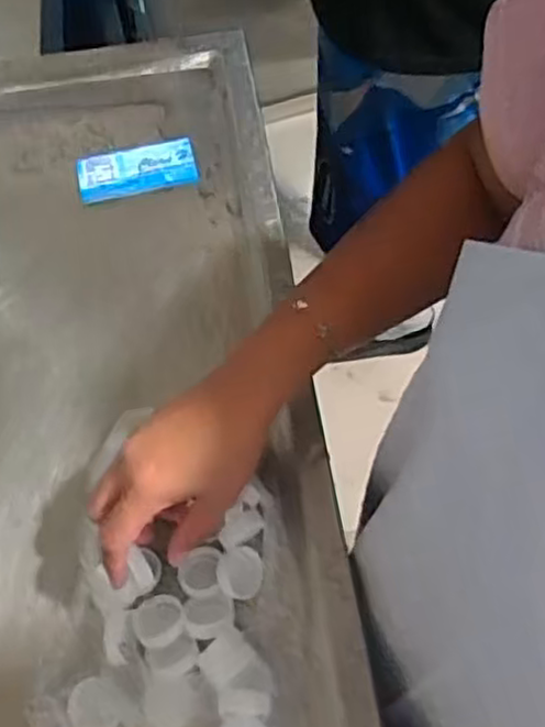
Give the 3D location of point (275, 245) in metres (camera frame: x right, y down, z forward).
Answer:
(0.003, -0.096, 0.621)

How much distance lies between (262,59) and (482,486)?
1.736m

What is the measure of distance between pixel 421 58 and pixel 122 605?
0.537 m

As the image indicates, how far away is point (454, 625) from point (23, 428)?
37.9cm

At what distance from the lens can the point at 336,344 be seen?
47.5 centimetres

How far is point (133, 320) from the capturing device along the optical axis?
2.066 feet

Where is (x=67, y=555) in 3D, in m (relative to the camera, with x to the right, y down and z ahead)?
(-0.137, 0.128, 0.537)

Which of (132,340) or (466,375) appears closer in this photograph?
(466,375)

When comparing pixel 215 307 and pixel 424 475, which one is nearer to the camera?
pixel 424 475

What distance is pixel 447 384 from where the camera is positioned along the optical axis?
0.340 m

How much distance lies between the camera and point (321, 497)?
1.796ft

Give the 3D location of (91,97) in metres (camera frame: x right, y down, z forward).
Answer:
(-0.168, -0.248, 0.712)

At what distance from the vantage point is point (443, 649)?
384 mm

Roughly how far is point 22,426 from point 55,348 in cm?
6.5

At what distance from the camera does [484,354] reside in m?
0.316

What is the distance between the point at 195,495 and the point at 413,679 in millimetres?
169

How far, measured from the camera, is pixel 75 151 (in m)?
0.684

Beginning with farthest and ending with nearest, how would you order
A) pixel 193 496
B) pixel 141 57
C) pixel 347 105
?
pixel 347 105 > pixel 141 57 > pixel 193 496

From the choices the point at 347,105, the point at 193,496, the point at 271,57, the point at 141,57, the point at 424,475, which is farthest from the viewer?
the point at 271,57

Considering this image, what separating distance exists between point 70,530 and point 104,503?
0.085 m

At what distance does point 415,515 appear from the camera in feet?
1.269

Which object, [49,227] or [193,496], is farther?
[49,227]

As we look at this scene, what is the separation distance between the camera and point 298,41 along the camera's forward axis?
1.890 meters
